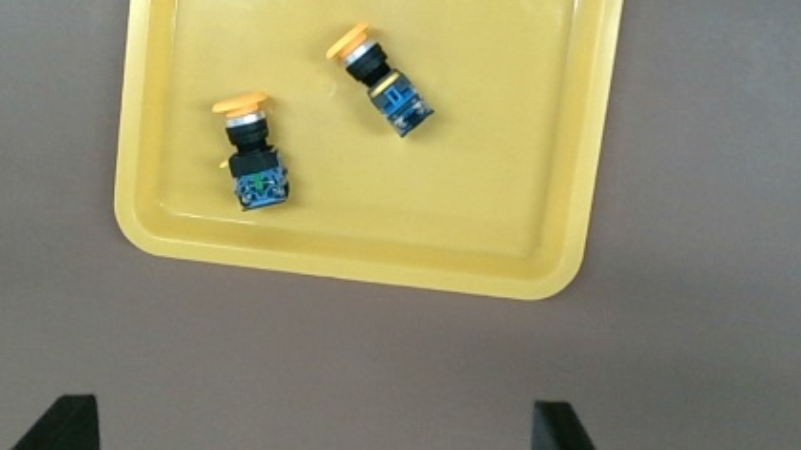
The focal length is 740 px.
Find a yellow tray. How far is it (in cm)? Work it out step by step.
Position in the image: (491, 6)
Edges: (127, 58), (602, 116)
Apparent size = sqrt((602 - 127)**2 + (116 - 58)**2) = 479 px
Actual size ~ 33.6 cm
Distance = focal length * actual size / apparent size = 740 * 33.6 / 479 = 51.9 cm
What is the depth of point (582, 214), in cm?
53.0
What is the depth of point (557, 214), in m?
0.54
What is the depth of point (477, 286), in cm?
53.6
